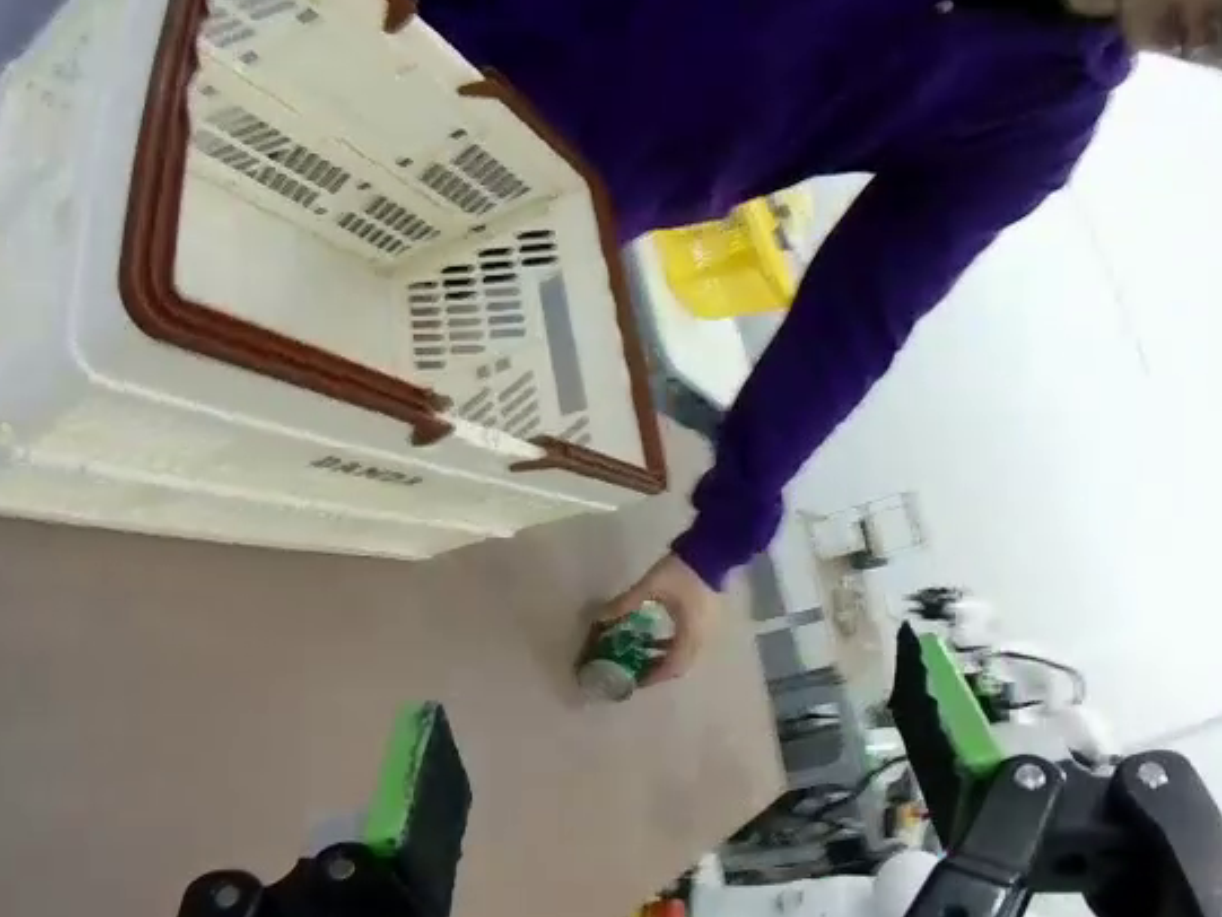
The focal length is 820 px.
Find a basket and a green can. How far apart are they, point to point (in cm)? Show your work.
Basket: pixel (285, 290), depth ≈ 53.3 cm
Green can: pixel (622, 651), depth ≈ 74.3 cm
Offset in the image plane ≈ 37.7 cm
Depth offset = 74.3 − 53.3 = 21.0 cm
Straight-line distance = √(offset in the image plane² + depth offset²) = √(37.7² + 21.0²) = 43.2 cm
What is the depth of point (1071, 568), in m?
3.760
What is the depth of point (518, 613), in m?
0.692
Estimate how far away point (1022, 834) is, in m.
0.084
